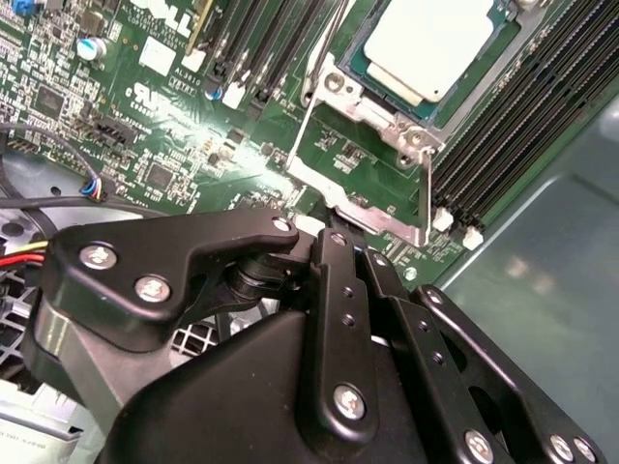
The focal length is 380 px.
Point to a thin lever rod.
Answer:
(323, 47)

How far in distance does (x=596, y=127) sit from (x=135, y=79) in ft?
0.703

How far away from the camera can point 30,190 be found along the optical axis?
0.208 m

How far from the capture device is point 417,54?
0.160 m

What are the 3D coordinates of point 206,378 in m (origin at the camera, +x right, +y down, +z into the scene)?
(-0.017, 0.025, 0.064)

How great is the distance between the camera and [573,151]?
183mm

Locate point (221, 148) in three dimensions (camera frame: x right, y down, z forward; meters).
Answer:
(-0.042, -0.039, 0.186)

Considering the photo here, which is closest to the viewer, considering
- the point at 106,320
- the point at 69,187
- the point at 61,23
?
the point at 106,320

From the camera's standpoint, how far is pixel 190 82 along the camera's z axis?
173 millimetres

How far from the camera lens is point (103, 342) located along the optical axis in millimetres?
67

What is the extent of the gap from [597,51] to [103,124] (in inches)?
8.67

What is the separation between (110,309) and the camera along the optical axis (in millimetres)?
65

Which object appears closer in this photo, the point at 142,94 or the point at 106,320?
the point at 106,320

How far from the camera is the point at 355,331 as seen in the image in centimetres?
8.4

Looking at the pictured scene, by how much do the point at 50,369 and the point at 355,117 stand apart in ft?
0.479

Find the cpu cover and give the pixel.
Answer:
(352,197)

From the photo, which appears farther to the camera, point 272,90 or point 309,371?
point 272,90

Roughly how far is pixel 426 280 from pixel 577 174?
93 millimetres

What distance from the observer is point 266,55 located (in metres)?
0.165
